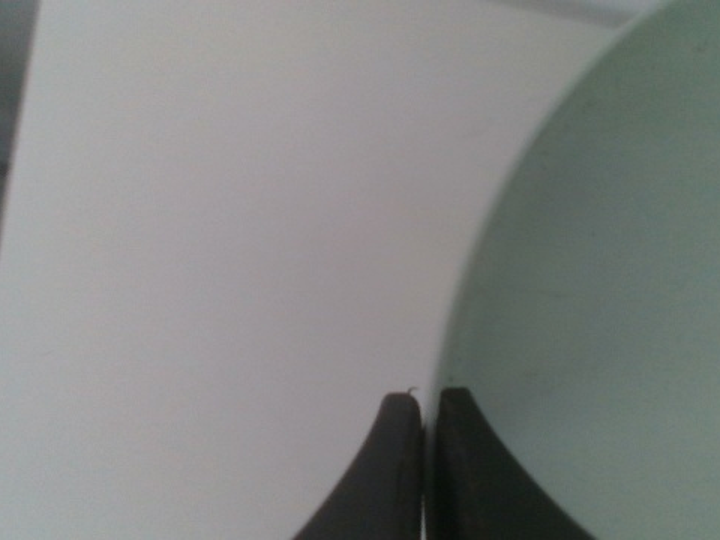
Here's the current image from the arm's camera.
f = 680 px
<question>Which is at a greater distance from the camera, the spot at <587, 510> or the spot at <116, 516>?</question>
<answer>the spot at <116, 516></answer>
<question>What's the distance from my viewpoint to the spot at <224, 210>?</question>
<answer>24.0 cm</answer>
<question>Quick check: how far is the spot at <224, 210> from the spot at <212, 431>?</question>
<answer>7.6 cm</answer>
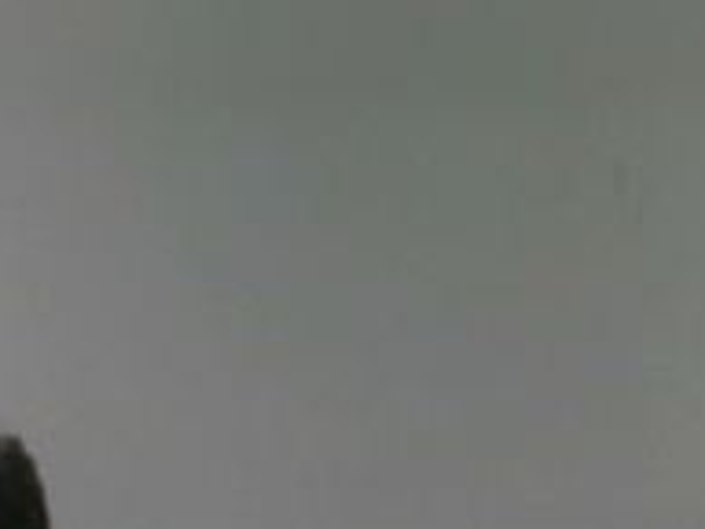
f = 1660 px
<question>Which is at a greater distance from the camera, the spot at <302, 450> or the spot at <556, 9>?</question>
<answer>the spot at <556, 9></answer>
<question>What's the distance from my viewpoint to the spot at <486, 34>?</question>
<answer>48.7 cm</answer>
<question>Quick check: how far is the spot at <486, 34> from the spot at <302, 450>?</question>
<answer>17.4 cm</answer>
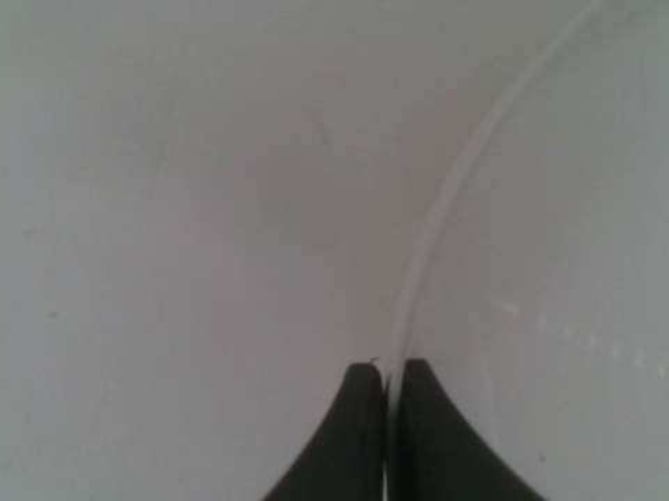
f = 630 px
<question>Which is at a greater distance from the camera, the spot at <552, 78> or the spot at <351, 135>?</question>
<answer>the spot at <351, 135></answer>
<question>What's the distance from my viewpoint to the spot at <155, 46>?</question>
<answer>14.2 cm</answer>
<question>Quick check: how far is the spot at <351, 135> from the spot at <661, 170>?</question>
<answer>7.0 cm</answer>
